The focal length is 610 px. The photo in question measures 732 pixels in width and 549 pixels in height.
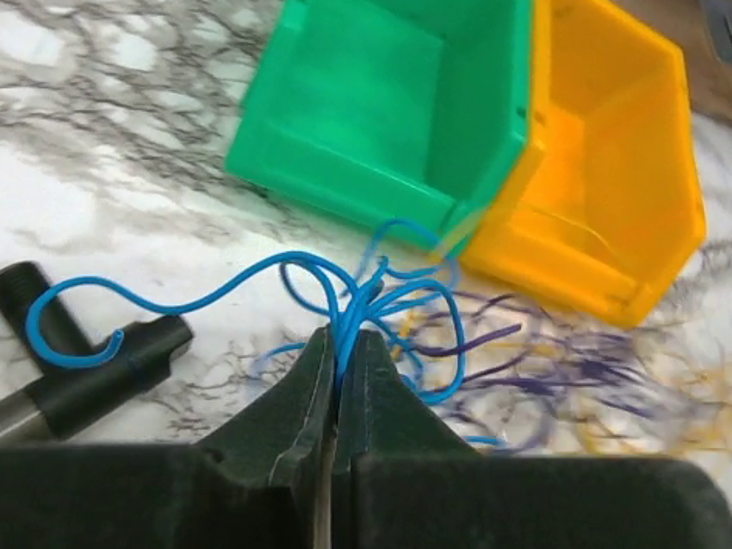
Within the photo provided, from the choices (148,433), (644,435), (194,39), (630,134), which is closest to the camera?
(148,433)

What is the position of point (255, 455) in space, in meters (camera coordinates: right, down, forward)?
(-0.013, 0.022, 0.074)

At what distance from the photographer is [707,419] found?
0.383m

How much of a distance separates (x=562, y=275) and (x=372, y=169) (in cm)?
11.9

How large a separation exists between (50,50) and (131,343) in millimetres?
148

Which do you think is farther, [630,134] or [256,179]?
[630,134]

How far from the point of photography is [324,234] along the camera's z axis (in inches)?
11.92

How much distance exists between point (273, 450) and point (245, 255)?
0.210 m

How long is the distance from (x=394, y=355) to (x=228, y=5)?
20.7 centimetres

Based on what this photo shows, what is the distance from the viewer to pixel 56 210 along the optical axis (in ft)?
0.816

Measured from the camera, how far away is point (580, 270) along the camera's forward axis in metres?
0.317

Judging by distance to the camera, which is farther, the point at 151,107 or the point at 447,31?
the point at 447,31

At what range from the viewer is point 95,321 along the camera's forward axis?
24.0cm

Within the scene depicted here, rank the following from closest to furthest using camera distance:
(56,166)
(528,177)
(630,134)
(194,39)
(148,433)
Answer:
(148,433)
(56,166)
(528,177)
(194,39)
(630,134)

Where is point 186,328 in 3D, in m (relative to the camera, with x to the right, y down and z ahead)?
(-0.067, 0.020, 0.229)

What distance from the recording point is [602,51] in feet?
1.234

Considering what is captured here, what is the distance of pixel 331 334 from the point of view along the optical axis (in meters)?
0.139

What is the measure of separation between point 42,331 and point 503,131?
0.206 metres

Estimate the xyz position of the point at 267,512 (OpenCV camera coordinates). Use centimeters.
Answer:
(-0.8, 1.8, 4.7)

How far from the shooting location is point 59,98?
10.48 inches

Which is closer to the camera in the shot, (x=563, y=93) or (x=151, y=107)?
(x=151, y=107)

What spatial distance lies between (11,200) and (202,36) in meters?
0.130

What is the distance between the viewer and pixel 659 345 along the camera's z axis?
0.387 meters
